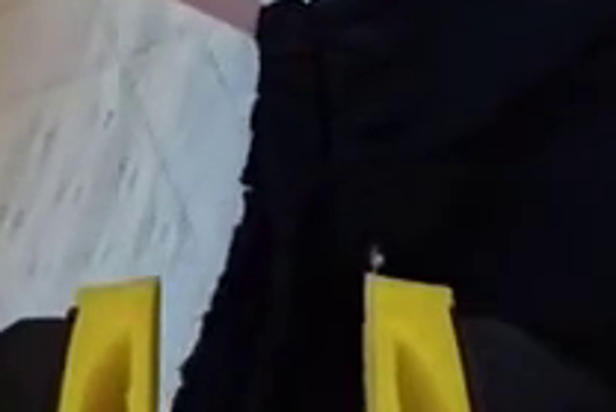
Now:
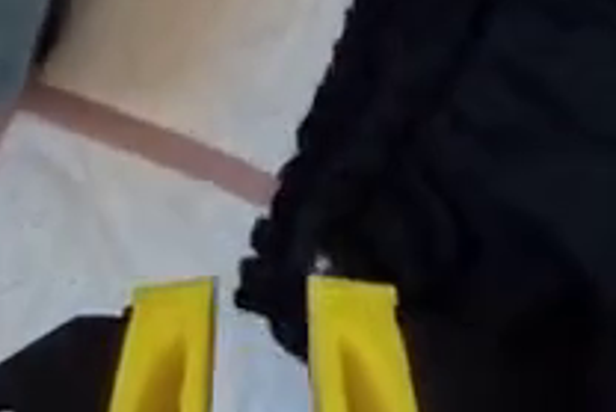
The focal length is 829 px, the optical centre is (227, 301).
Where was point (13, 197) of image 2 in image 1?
out of view
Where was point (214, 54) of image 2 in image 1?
out of view
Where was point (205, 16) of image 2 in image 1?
out of view
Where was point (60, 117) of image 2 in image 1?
out of view
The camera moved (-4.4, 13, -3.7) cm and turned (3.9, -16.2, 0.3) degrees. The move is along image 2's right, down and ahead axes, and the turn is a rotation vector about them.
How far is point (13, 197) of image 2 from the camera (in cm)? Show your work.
Match in image 1: out of view, so can't triangulate
Estimated depth ≈ 27.1 cm
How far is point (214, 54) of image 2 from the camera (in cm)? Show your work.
Match in image 1: out of view, so can't triangulate
Estimated depth ≈ 26.5 cm
